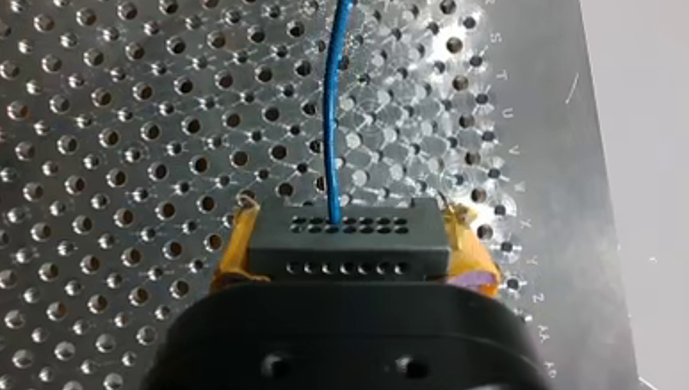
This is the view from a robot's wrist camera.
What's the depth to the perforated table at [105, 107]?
263 mm
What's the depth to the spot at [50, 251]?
263 mm
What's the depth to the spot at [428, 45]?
276 mm
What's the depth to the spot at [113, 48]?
262 mm
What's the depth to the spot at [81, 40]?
261 mm
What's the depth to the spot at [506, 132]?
281 mm
